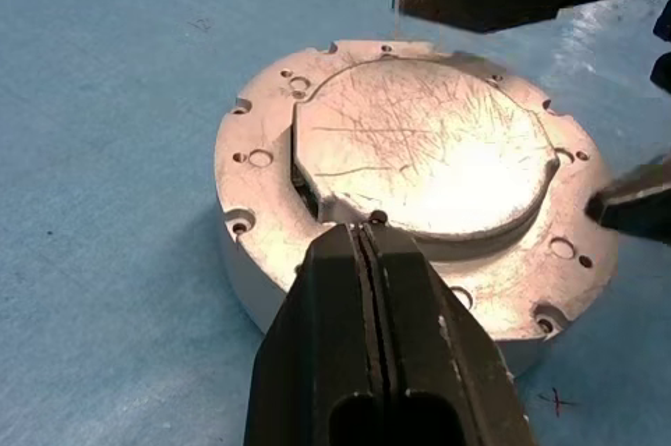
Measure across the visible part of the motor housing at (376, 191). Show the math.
Real span ≈ 8.6 cm
Opposite edges: (216, 164), (616, 232)
Span in the image = sqrt((616 - 216)^2 + (232 - 164)^2) = 406 px
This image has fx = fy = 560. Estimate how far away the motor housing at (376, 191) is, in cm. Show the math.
Distance from the camera = focal length * real span / span in the image = 560 * 8.6 / 406 = 11.9 cm
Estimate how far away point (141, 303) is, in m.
0.126
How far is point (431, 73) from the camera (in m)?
0.136
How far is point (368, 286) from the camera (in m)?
0.077
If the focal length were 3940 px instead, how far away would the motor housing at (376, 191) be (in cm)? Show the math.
Distance from the camera = focal length * real span / span in the image = 3940 * 8.6 / 406 = 83.5 cm
